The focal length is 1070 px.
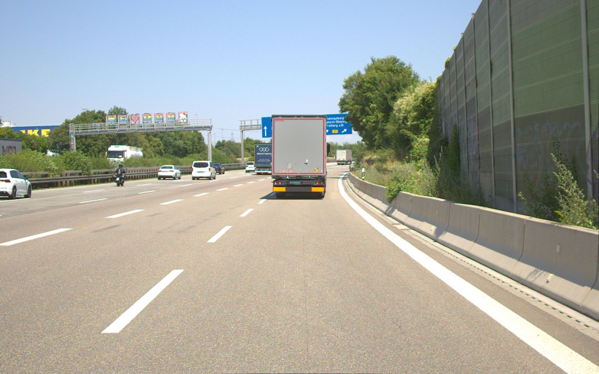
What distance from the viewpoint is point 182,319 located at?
10769 mm

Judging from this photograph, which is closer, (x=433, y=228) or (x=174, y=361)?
(x=174, y=361)

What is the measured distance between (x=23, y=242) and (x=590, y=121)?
11902 millimetres

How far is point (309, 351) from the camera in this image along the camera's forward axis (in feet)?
29.2

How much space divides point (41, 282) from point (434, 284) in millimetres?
5222

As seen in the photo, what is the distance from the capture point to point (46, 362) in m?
8.42

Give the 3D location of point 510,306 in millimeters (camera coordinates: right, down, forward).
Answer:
(2350, 1352, 11811)

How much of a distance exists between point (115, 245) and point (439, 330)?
11.8 metres

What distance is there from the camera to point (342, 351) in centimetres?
891

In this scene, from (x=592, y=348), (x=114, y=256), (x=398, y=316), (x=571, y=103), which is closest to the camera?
(x=592, y=348)

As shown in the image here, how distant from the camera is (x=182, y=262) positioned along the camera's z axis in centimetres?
1697

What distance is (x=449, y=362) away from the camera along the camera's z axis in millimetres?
8399

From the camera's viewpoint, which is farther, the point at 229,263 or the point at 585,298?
the point at 229,263

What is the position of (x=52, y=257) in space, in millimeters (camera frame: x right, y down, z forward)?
(-4126, 1248, 18036)

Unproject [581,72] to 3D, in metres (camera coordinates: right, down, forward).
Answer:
(4.30, -1.67, 16.21)

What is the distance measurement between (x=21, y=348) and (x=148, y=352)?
112cm

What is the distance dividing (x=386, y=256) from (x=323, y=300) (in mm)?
6140

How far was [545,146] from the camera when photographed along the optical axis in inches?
714

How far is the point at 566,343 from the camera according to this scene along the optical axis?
928 centimetres

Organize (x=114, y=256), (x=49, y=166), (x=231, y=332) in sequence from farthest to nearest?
(x=49, y=166)
(x=114, y=256)
(x=231, y=332)

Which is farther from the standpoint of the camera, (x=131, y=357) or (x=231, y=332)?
(x=231, y=332)

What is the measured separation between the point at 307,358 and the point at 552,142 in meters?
10.3

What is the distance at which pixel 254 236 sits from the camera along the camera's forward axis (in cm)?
2347
